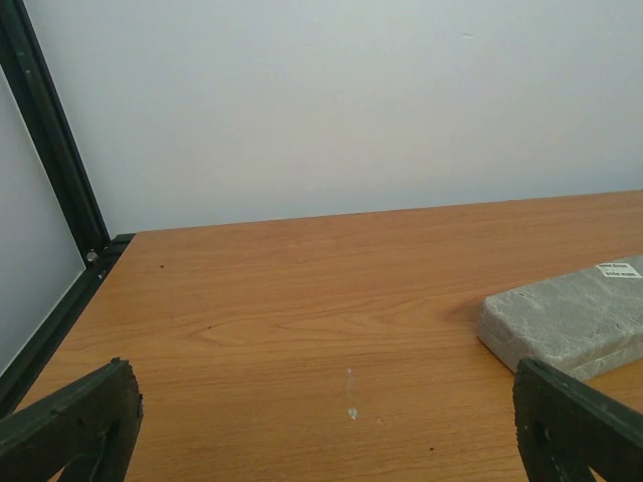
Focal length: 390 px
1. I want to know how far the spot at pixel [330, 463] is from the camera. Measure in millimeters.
216 mm
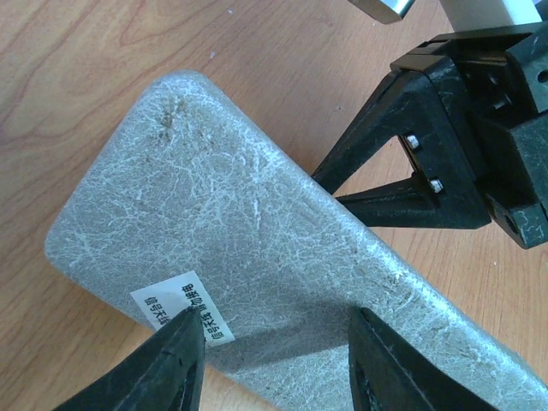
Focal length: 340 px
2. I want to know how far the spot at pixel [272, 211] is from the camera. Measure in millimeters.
84 mm
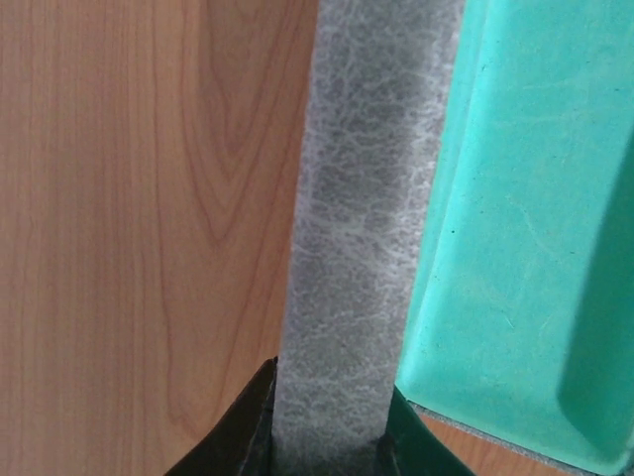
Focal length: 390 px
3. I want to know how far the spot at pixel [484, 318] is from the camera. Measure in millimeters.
118 mm
